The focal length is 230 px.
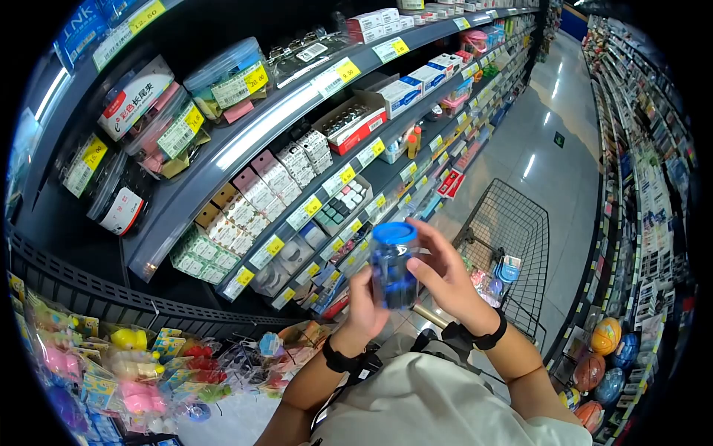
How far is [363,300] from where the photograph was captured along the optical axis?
312 millimetres

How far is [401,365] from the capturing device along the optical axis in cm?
34.9

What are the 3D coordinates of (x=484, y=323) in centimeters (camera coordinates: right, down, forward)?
(18.1, 13.8, 26.0)

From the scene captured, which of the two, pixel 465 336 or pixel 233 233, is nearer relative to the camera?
pixel 465 336

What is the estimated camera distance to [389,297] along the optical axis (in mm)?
310

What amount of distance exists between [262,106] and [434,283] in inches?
12.89

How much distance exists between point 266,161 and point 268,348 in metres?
0.461

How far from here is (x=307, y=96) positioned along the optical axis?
29.1 centimetres

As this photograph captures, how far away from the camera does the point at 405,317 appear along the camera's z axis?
1379mm

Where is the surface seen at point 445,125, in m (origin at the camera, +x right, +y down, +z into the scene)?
(0.381, -0.413, 0.838)

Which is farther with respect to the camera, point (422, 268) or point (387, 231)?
point (387, 231)

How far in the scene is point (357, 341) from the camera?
327mm

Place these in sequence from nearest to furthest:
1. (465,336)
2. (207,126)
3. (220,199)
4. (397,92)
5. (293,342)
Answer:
(207,126)
(465,336)
(220,199)
(397,92)
(293,342)

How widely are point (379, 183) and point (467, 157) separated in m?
1.021

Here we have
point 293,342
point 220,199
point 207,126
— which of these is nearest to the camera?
point 207,126

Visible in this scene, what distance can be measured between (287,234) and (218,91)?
1.121ft

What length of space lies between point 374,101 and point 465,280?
476 mm

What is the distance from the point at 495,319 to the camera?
0.264 metres

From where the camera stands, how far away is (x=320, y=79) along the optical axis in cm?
29.2

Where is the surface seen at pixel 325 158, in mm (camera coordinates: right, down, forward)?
(-62, -144, 480)

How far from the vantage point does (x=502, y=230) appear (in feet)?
3.558

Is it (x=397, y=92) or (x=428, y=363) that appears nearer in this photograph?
(x=428, y=363)

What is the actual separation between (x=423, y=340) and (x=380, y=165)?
58.7 cm
